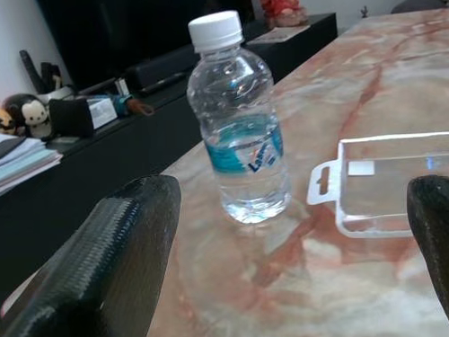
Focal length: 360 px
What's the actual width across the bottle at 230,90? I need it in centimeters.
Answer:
My estimate is 4.5 centimeters.
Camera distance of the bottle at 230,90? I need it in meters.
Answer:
Its depth is about 0.204 meters.
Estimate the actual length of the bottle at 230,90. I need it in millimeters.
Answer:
Roughly 131 millimeters.
